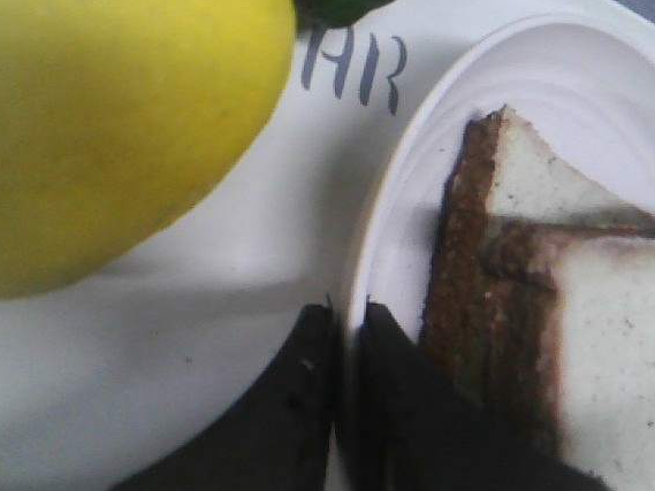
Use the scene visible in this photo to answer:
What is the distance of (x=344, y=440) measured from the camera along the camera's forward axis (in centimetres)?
10.8

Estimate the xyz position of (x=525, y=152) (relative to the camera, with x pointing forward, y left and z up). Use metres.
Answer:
(0.152, -0.054, 0.025)

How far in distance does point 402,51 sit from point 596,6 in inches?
5.68

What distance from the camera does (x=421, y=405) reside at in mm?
80

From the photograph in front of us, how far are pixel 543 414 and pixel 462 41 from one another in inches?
5.94

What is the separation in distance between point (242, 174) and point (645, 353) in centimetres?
11.1

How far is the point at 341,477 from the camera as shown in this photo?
10.7cm

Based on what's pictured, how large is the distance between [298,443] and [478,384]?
7.8 centimetres

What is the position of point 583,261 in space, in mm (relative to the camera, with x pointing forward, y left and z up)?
(130, -59, -4)

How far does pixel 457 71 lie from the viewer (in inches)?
5.32

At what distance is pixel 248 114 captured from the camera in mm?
98

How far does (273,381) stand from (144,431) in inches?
2.00

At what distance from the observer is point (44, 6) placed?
2.93 inches

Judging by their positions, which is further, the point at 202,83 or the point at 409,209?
the point at 409,209

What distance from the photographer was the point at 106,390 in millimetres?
122

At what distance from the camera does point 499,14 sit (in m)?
0.237

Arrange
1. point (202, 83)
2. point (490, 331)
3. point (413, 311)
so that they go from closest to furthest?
point (202, 83)
point (490, 331)
point (413, 311)

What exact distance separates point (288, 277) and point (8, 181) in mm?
82

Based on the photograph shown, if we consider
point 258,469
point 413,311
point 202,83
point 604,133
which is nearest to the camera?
point 258,469

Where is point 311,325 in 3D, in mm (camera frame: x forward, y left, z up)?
(109, 3, -15)

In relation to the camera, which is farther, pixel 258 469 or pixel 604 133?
pixel 604 133

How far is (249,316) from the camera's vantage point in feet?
0.472

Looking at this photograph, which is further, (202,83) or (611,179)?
(611,179)
